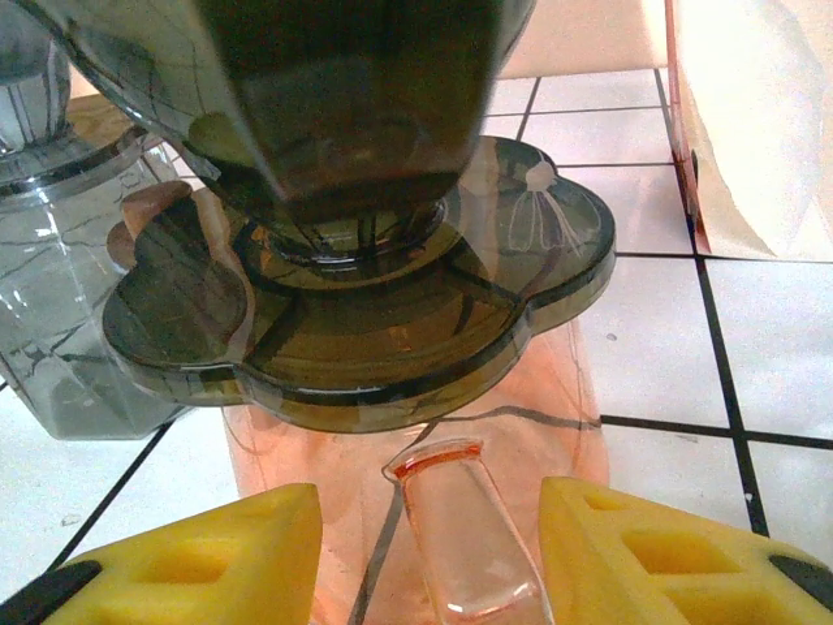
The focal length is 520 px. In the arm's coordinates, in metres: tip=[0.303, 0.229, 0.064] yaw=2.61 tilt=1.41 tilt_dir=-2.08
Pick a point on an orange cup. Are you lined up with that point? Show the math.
Orange cup: at (560, 430)
Going straight down, the gripper lands at: (427, 507)
Gap right in the image ≈ 0.036 m
Gap up in the image ≈ 0.059 m
Image right, in the arm's axes = (cos(yaw), sin(yaw)) = (cos(2.61), sin(2.61)) = (-0.862, 0.507)
Image up, in the arm's axes = (-sin(yaw), cos(yaw)) = (-0.507, -0.862)
Move = gap right * image right + gap up * image up = 0.036 * (-0.862, 0.507) + 0.059 * (-0.507, -0.862) = (-0.061, -0.033) m
Goal = tip + move = (0.303, 0.229) + (-0.061, -0.033) = (0.242, 0.196) m
Distance to move = sqrt((-0.061)^2 + (-0.033)^2) = 0.069 m
Lined up (within 0.02 m)? 0.069 >= 0.02, so no
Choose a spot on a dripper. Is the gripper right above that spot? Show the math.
Dripper: at (352, 143)
Going straight down, the gripper lands at: (427, 507)
Gap right in the image ≈ 0.001 m
Gap up in the image ≈ 0.009 m
Image right, in the arm's axes = (cos(yaw), sin(yaw)) = (cos(2.61), sin(2.61)) = (-0.862, 0.507)
Image up, in the arm's axes = (-sin(yaw), cos(yaw)) = (-0.507, -0.862)
Move = gap right * image right + gap up * image up = 0.001 * (-0.862, 0.507) + 0.009 * (-0.507, -0.862) = (-0.005, -0.007) m
Goal = tip + move = (0.303, 0.229) + (-0.005, -0.007) = (0.298, 0.222) m
Distance to move = sqrt((-0.005)^2 + (-0.007)^2) = 0.009 m
Lined up (within 0.02 m)? 0.009 < 0.02, so yes
